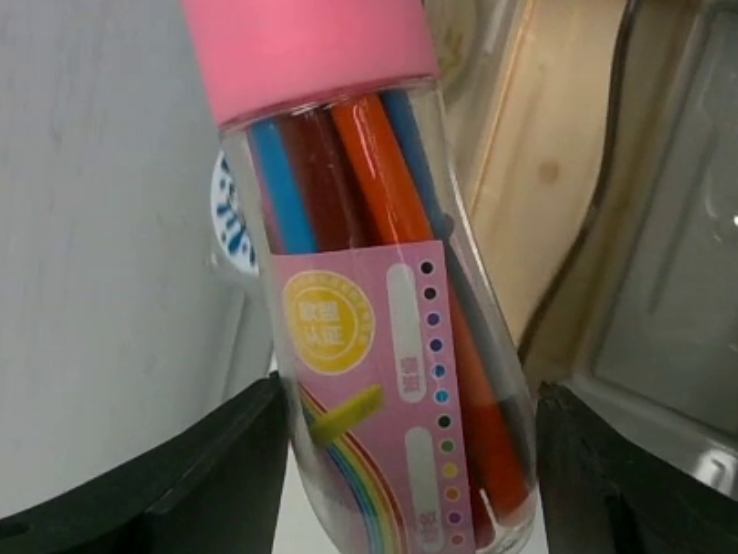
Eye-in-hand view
Q: Is it more than 20 cm from the camera to the surface at <323, 389>?
A. Yes
B. No
A: B
Q: Where along the depth axis is the surface at <44, 175>, counting from the camera?
A. 35.2 cm
B. 15.9 cm
C. 23.7 cm
D. 52.4 cm
A: A
Q: How far would I have to move to get from the surface at <429, 348> to the surface at <22, 434> in a straight line?
A. 21.9 cm
B. 34.7 cm
A: B
Q: How far off is the surface at <115, 425> from whoever took this picture?
A. 43.9 cm
B. 14.5 cm
C. 25.2 cm
A: A
Q: Is the surface at <429, 348> or is the surface at <438, 8> the farther one from the camera?
A. the surface at <438, 8>
B. the surface at <429, 348>
A: A
Q: I'm trying to tell which is farther from the camera, the surface at <629, 42> or the surface at <22, 434>.
A. the surface at <22, 434>
B. the surface at <629, 42>
A: A
Q: For the log: distance between the surface at <115, 425> and the surface at <438, 8>?
A. 59.6 cm
B. 31.5 cm
A: B
